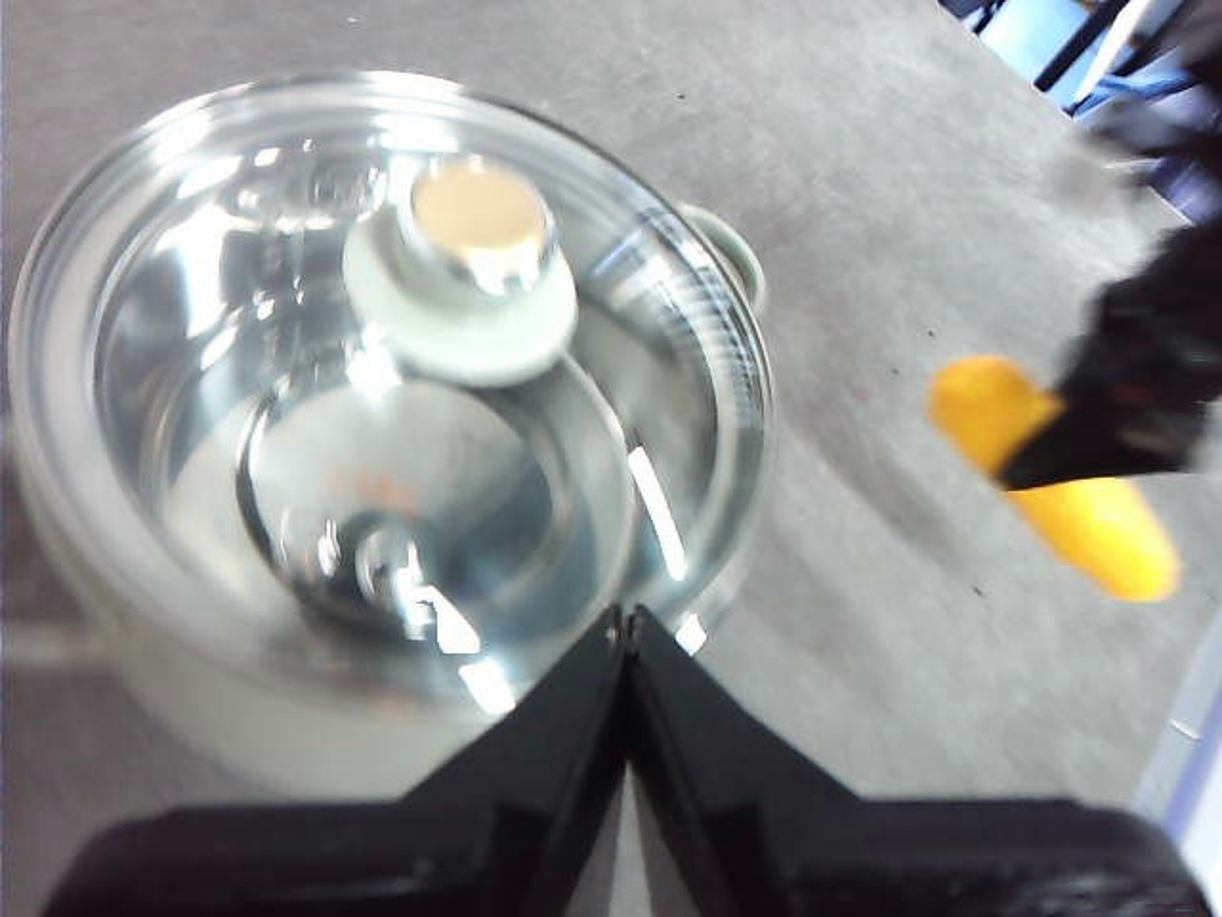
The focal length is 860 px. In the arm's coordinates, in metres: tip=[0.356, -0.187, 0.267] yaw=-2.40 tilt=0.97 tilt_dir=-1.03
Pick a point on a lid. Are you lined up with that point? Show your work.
Lid: pixel (281, 453)
Spot straight below the gripper: (442, 876)
Offset right in the picture ≈ -0.085 m
Offset up in the picture ≈ 0.140 m
Picture right, in the arm's axes = (cos(yaw), sin(yaw)) = (cos(-2.40), sin(-2.40)) = (-0.737, -0.675)
Picture up, in the arm's axes = (-sin(yaw), cos(yaw)) = (0.675, -0.737)
Move = offset right × picture right + offset up × picture up = -0.085 × (-0.737, -0.675) + 0.140 × (0.675, -0.737) = (0.157, -0.046) m
Target = tip + move = (0.356, -0.187) + (0.157, -0.046) = (0.513, -0.233) m
Length of the move = √(0.157² + (-0.046)²) = 0.164 m
Lined up (within 0.02 m)? 0.164 ≥ 0.02, so no
